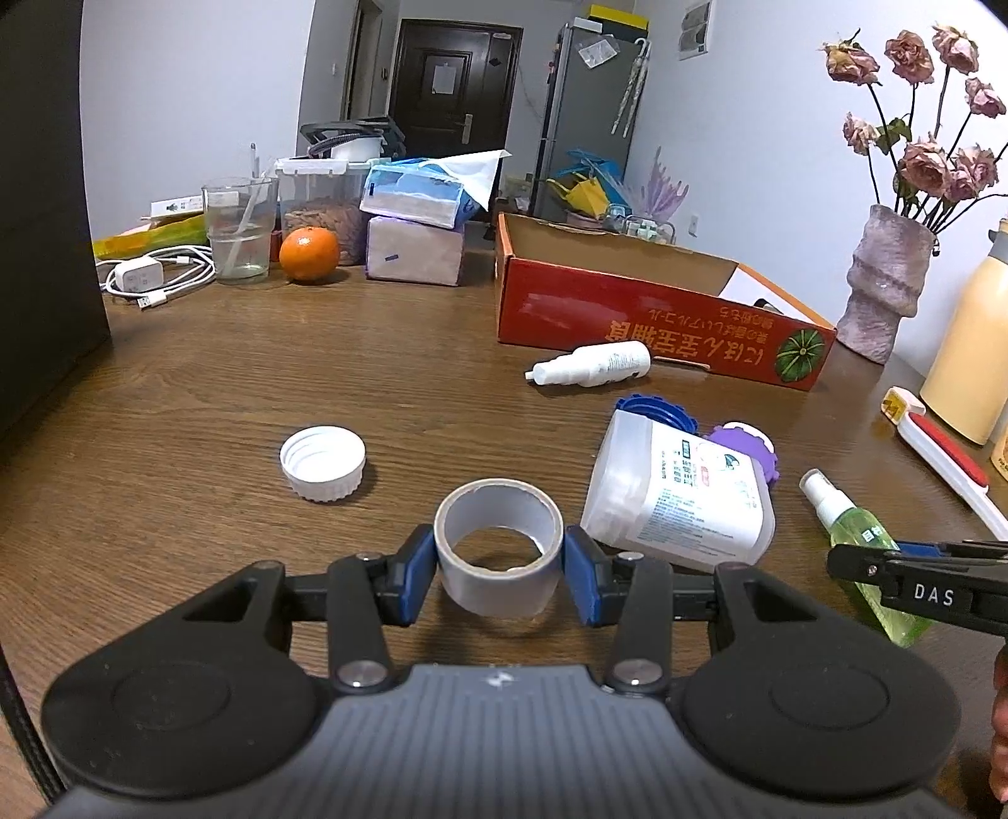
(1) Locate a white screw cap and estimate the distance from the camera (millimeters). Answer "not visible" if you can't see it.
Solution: <323, 462>, 210 millimeters
